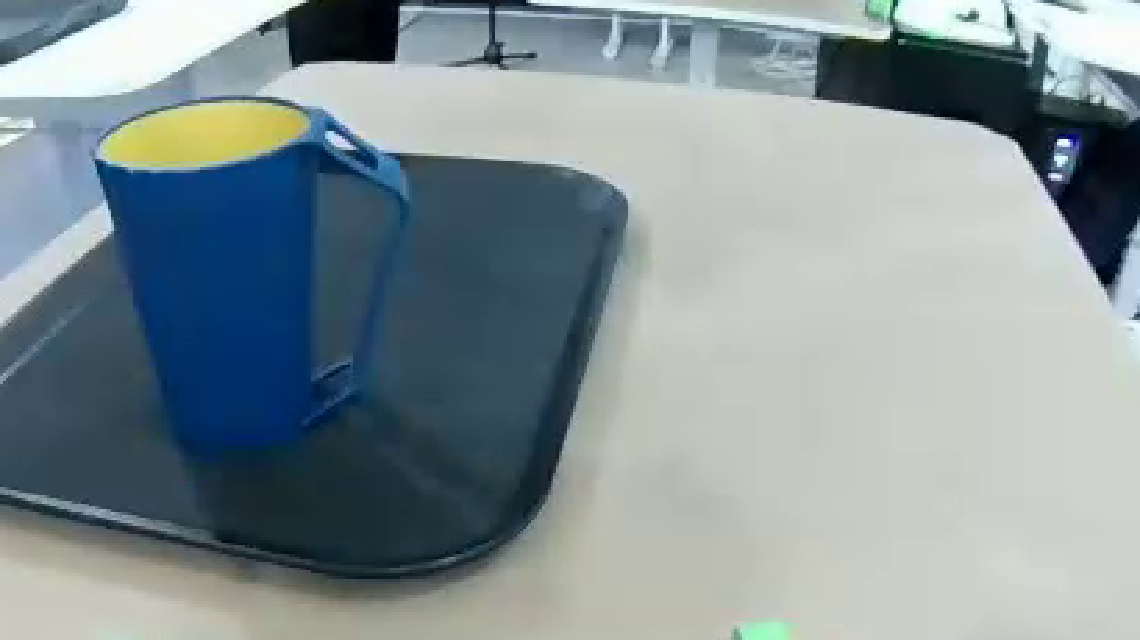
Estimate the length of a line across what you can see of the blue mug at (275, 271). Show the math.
Actual size ~ 12.9 cm
Endpoints: (232, 98), (313, 424)
Size in pixels = sqrt((313 - 232)**2 + (424 - 98)**2) = 336 px
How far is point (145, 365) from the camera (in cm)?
43.4
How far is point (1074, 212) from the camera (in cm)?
225.6
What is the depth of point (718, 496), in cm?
35.7
